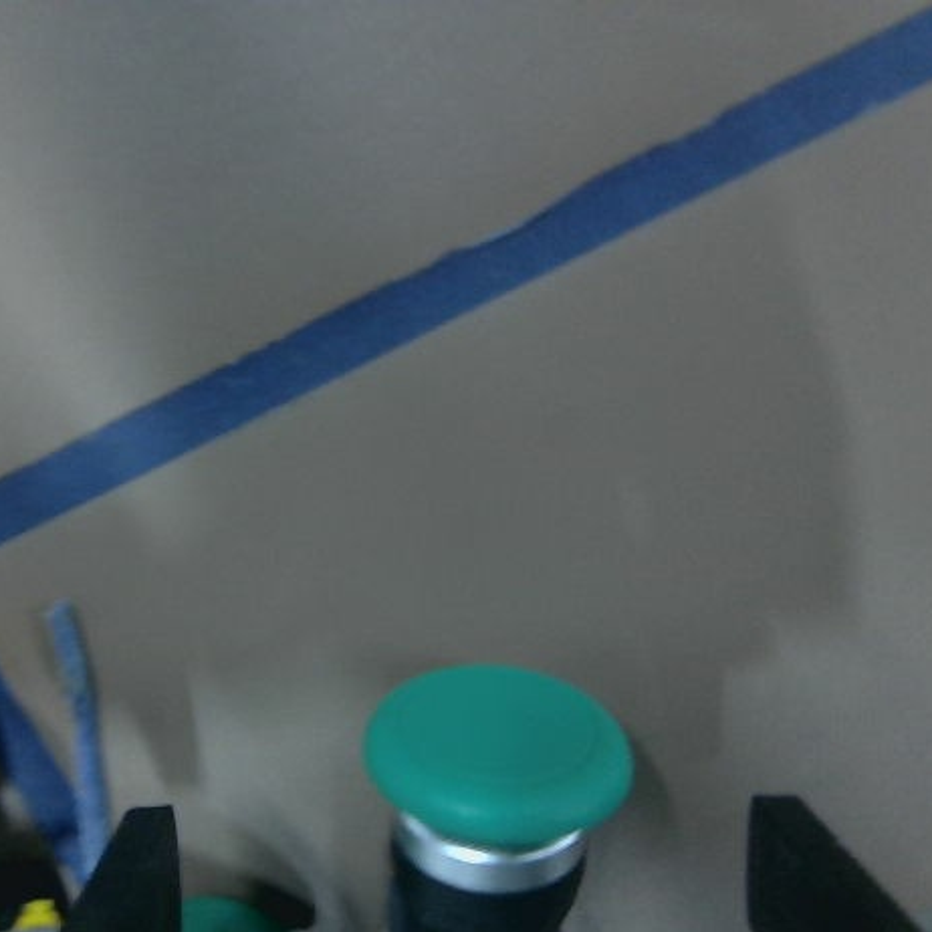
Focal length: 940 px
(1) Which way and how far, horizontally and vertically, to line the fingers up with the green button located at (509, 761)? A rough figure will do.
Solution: right by 1cm and up by 2cm
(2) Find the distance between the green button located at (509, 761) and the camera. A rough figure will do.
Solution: 14cm
